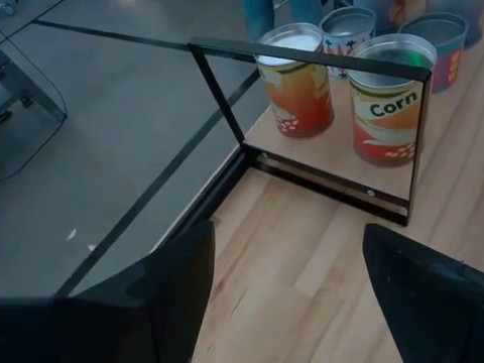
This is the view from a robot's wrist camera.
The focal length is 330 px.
Prompt: If this photo were printed and then turned round through a full circle, which side would the light wooden board at (326, 151) be on, left or right?
Response: right

Prompt: When listing objects in order starting from the image's left edge, does the silver-topped can at (348, 25) come before or after the gripper?
Response: after

Prompt: Cutting the print down the middle and keeping only the left piece, would you still have most of the silver-topped can at (348, 25)?
Response: no

